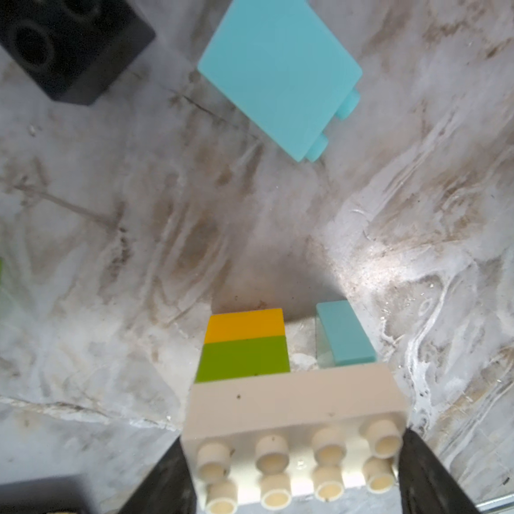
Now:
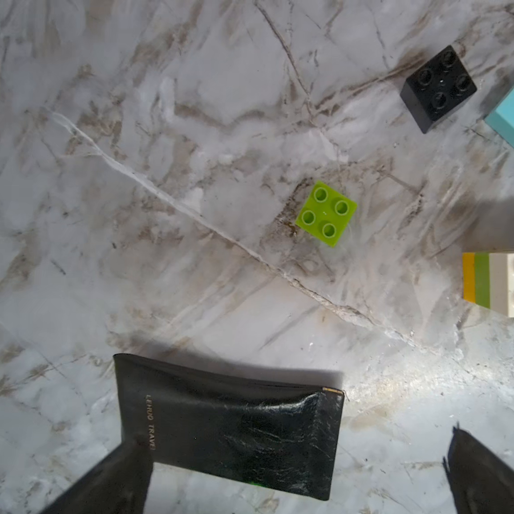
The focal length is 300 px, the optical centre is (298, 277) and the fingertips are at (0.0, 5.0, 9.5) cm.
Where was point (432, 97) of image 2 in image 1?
[14, 36]
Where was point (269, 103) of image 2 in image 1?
out of view
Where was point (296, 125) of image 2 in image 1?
out of view
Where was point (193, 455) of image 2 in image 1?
out of view
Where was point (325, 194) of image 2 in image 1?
out of view
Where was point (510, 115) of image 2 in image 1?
[226, 86]
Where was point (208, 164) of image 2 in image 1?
out of view
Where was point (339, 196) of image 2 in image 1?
out of view
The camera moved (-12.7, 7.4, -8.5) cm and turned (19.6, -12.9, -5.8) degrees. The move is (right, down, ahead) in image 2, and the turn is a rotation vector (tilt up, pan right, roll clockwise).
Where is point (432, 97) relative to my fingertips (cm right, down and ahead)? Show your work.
In image 1: (14, 36)
Lens distortion: small
Without the rotation = (14, 36) rotated by (-19.6, 12.9, 5.8) degrees = (168, 177)
Disparity in x = 168 - 432 = -264 px
Pixels from centre = 168 - 298 = -130 px
Depth = (focal length * move right - pixels from centre * move ahead) / disparity = (300 * (-12.7) - (-130) * (-8.5)) / (-264) = (-3810 - 1105) / (-264) = -4915 / (-264) = 18.6 cm
Right of the camera ≈ 8.4 cm
Down from the camera ≈ -10.5 cm
From the fingertips = (right, down, depth) - fingertips = (8.4, -10.5, 18.6) - (0.0, 5.0, 9.5) = (8.4, -15.5, 9.1) cm
Would the fingertips close on that exact spot? no
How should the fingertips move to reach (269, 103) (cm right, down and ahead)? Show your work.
In image 1: out of view, so can't triangulate
Estimated depth ≈ 21.8 cm
Right of the camera ≈ -2.1 cm
Down from the camera ≈ -11.9 cm
From the fingertips = (right, down, depth) - fingertips = (-2.1, -11.9, 21.8) - (0.0, 5.0, 9.5) = (-2.1, -16.9, 12.3) cm
Would the fingertips close on that exact spot? no
